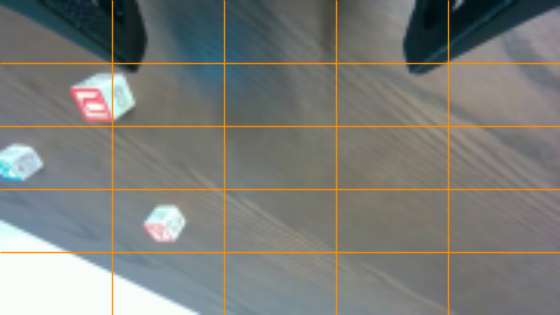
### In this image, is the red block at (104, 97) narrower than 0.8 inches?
no

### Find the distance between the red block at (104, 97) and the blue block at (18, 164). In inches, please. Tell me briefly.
They're about 7.5 inches apart.

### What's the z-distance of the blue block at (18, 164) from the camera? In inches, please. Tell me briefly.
12.7 inches.

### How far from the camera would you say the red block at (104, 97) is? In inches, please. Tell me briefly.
The red block at (104, 97) sits about 9.0 inches away.

